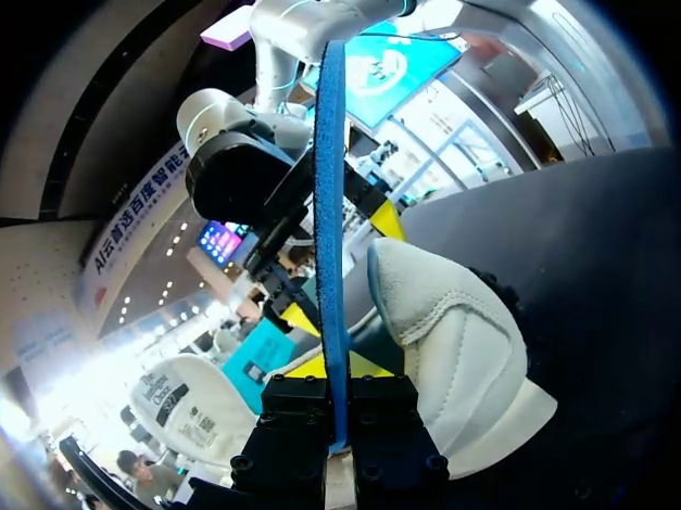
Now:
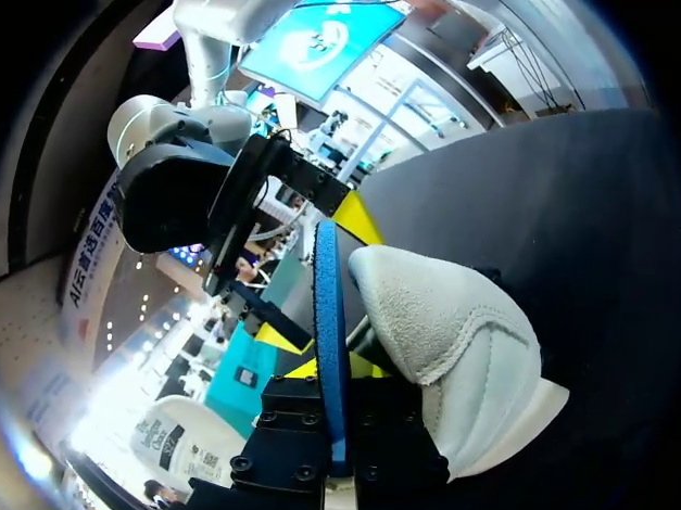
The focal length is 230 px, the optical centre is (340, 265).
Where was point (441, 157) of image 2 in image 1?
[477, 195]
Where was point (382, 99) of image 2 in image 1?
[433, 135]
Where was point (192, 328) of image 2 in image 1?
[208, 325]
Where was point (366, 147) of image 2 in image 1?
[412, 181]
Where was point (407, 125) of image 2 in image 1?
[454, 165]
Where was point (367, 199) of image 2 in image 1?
[405, 225]
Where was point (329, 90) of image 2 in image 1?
[383, 119]
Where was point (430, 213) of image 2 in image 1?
[458, 243]
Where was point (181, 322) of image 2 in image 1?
[199, 317]
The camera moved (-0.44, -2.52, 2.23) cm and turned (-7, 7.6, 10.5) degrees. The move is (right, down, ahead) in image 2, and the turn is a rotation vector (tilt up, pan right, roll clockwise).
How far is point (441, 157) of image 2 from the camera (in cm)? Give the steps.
Match in image 1: (477, 195)
Lens distortion: too large to triangulate
Estimated depth ≈ 35.9 cm
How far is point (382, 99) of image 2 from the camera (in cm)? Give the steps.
Match in image 1: (433, 135)
Lens distortion: too large to triangulate
Estimated depth ≈ 300.4 cm
